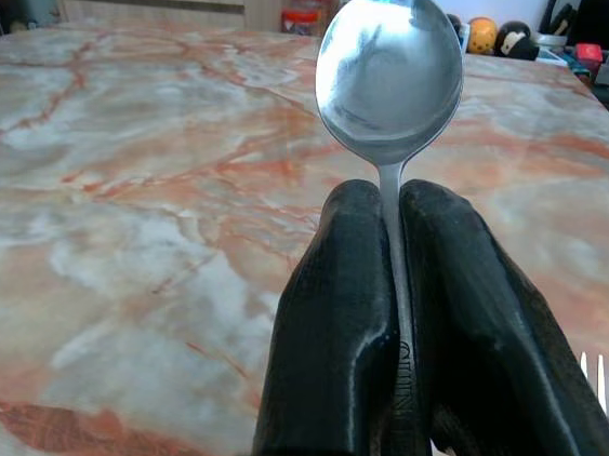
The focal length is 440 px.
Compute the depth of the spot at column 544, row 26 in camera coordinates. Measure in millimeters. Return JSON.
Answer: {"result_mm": 1279}
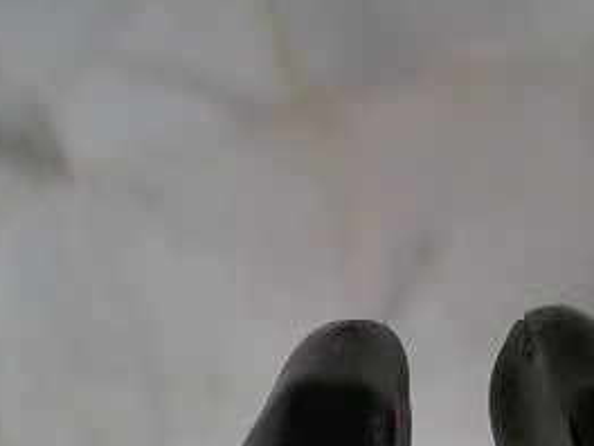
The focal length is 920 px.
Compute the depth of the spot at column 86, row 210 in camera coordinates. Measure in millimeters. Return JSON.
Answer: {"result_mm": 752}
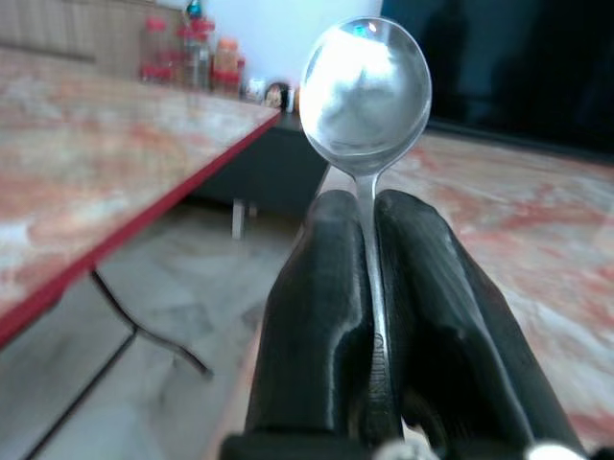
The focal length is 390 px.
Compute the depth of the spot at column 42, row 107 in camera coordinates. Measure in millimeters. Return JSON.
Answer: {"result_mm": 636}
